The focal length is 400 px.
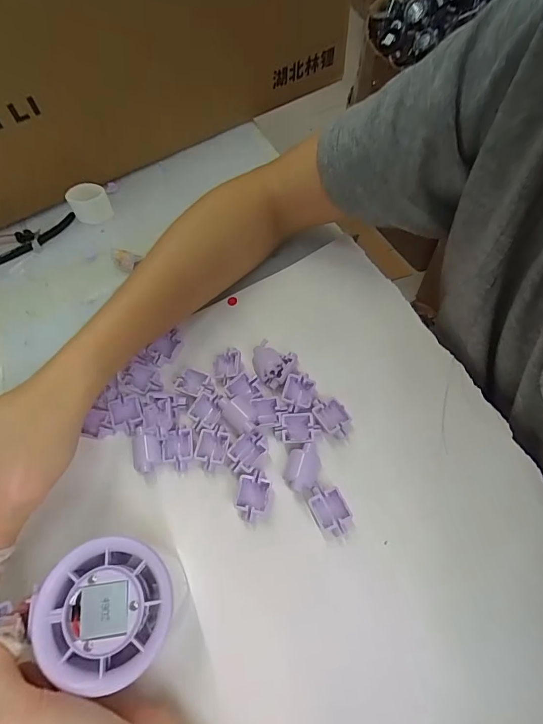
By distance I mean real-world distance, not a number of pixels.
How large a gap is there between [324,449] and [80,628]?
0.517 feet

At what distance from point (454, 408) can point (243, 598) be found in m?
0.170

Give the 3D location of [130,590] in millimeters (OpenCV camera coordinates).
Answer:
(-63, 102, 177)

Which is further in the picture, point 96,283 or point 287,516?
point 96,283

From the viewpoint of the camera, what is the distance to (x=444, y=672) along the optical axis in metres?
0.206

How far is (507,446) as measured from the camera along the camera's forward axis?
23.8 centimetres

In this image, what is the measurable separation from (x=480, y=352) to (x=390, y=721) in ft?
0.670

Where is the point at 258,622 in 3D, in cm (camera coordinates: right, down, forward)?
(-0.7, 14.3, 21.8)

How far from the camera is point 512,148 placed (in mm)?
188

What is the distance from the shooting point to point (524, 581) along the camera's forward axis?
215 mm

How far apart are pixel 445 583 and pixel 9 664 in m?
0.212

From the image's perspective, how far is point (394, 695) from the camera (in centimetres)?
20.3

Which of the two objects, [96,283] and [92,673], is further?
[96,283]

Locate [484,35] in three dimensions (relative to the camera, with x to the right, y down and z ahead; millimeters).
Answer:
(98, -151, 184)

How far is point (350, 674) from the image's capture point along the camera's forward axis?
0.208m

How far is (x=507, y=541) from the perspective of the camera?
22.3 centimetres

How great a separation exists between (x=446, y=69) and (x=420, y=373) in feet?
0.555

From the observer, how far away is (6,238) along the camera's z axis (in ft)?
1.150

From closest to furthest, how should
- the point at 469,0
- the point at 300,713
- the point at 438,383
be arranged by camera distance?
1. the point at 300,713
2. the point at 438,383
3. the point at 469,0

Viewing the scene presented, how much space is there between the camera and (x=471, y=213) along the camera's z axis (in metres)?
0.222

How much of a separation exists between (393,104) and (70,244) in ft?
0.929

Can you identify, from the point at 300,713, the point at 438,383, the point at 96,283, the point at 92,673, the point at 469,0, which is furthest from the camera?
the point at 469,0

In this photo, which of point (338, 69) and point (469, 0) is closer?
point (338, 69)
